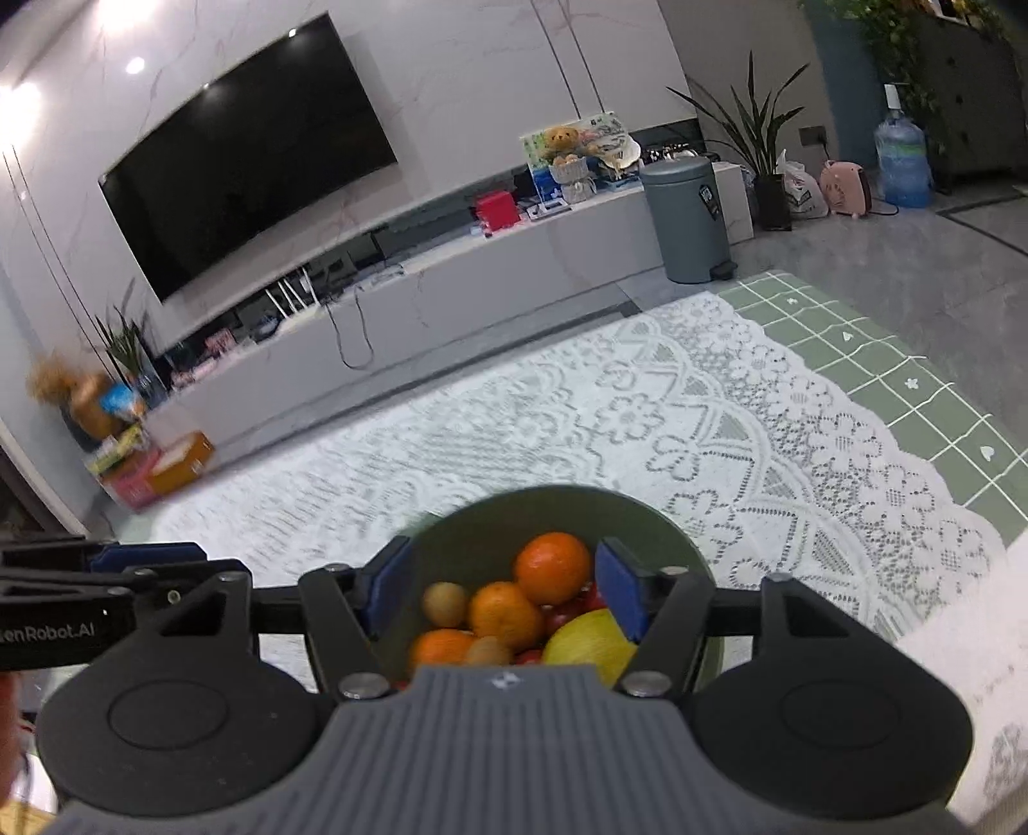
1. If the camera pans steadily, which direction, right or left, keeps the grey bin at (680, 187) in view the longest?
right
2. For someone facing the lens head-on, which arm, left or right, could reach the grey bin at (680, 187) without crossing their body?
left
